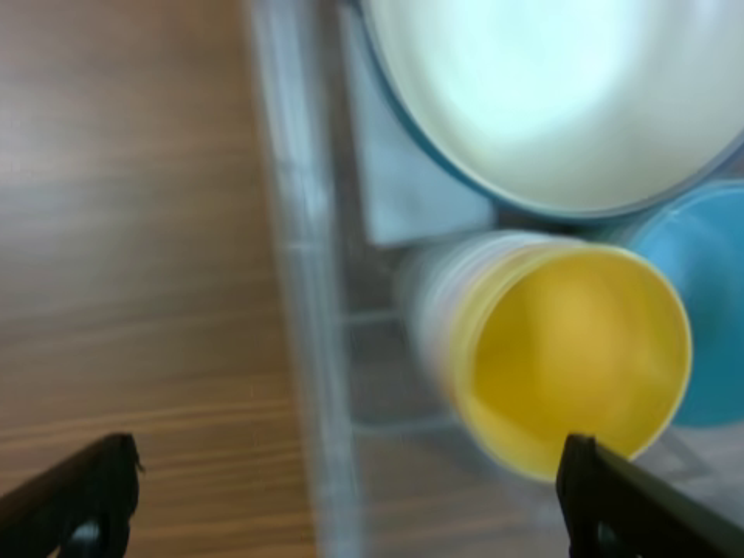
To grasp the light blue bowl at 738,241, the jaws have to slide right.
Measured along the approach axis, the fingertips are short of the light blue bowl at 738,241 by 18.3 cm.
